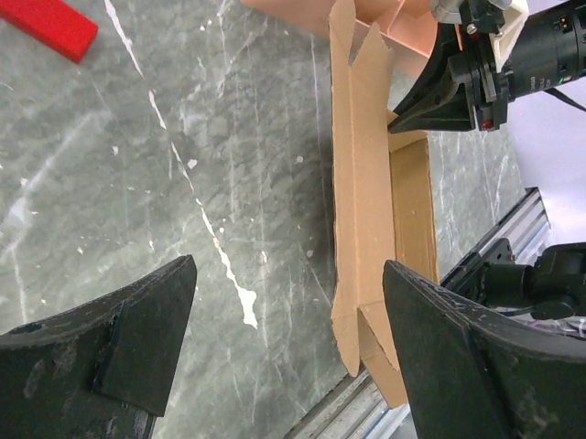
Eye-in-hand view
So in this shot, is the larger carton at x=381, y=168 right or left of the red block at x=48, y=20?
right

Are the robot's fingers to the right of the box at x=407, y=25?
No

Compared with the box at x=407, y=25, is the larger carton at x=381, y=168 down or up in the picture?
down

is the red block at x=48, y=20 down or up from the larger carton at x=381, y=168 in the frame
up

